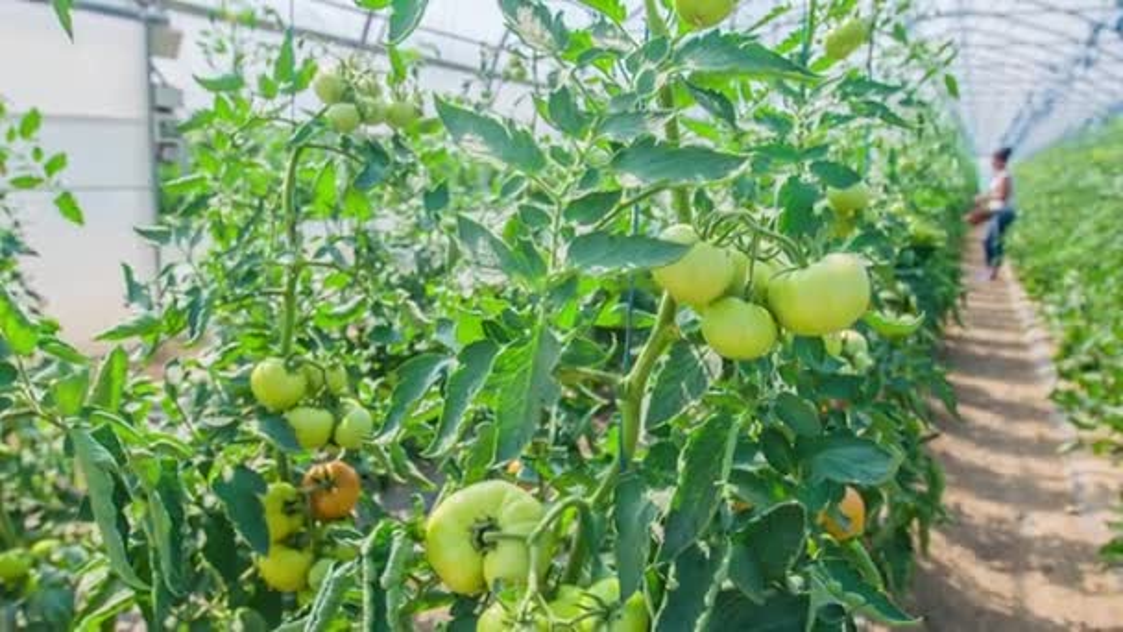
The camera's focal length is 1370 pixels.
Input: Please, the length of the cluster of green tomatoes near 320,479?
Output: Looks like 23.7 centimetres.
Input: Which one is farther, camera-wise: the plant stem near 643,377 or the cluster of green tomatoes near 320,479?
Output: The cluster of green tomatoes, I'd say.
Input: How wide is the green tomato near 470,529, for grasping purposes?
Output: My estimate is 8.7 centimetres.
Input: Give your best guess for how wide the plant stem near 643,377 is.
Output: Something like 1.6 centimetres.
